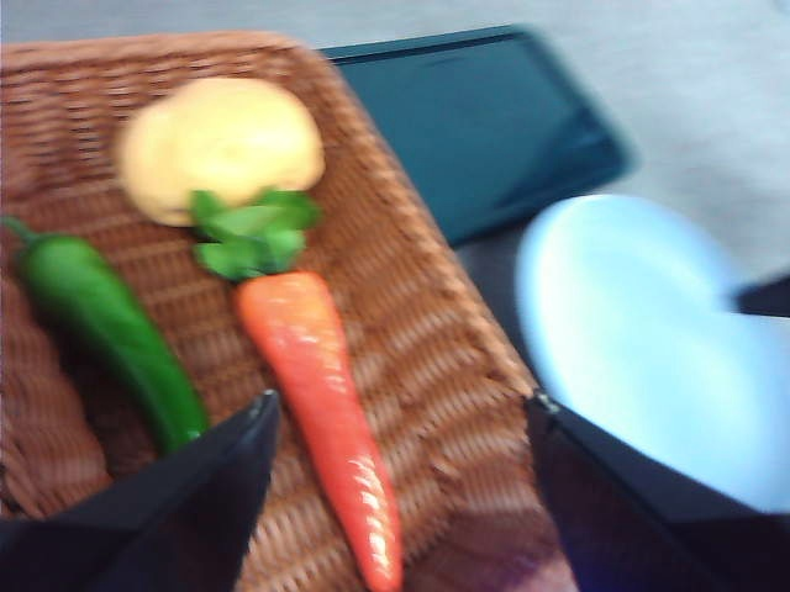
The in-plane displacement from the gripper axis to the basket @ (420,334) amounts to 0.01 metres right and 0.04 metres down.
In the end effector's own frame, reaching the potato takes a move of 0.08 metres left, 0.05 metres up and 0.13 metres forward.
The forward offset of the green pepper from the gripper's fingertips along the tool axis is 0.09 metres.
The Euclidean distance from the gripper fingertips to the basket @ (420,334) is 0.14 metres.
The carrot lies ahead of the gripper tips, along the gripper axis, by 0.09 metres.
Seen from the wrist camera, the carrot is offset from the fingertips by 0.04 metres left.
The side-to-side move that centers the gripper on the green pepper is 0.11 metres left.
